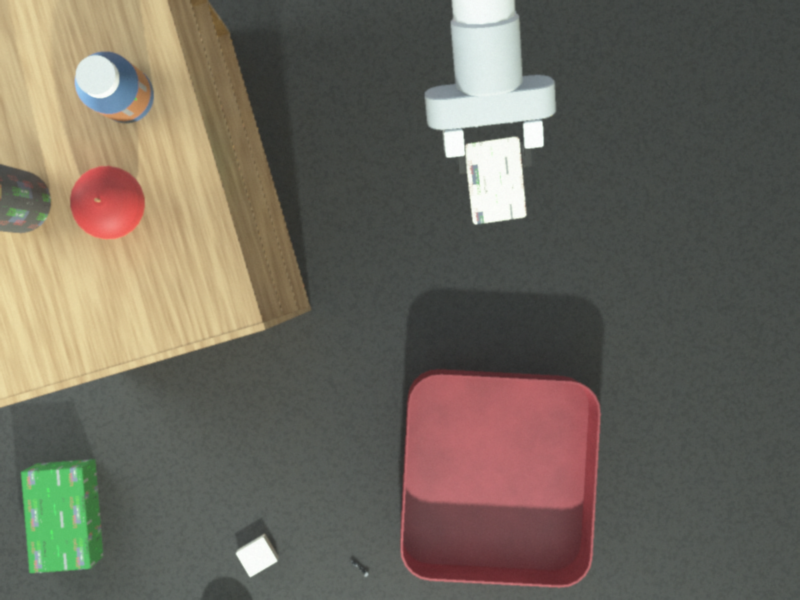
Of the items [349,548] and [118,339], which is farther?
[349,548]

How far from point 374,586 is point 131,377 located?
0.418 m

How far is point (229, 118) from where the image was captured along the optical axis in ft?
4.407

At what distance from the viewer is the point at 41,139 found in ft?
3.267

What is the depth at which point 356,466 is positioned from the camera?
5.031 feet

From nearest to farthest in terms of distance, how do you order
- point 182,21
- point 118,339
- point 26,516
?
point 118,339
point 182,21
point 26,516

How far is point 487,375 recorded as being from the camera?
58.08 inches

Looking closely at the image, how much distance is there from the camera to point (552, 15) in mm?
1521

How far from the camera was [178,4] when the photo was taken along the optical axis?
1167 mm

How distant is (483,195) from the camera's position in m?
1.186

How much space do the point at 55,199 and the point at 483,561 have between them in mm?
794

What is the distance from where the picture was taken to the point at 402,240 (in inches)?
60.12

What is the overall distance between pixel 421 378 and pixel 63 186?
0.604 m

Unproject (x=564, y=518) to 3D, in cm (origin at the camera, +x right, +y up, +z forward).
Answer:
(21.4, -28.4, 153.2)

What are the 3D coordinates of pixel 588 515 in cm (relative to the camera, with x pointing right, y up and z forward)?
(23.8, -27.2, 148.7)

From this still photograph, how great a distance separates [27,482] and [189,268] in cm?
60.6

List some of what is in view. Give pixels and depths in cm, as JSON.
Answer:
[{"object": "bin", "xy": [499, 478], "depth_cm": 153.1}, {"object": "block", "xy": [257, 555], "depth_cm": 151.5}]
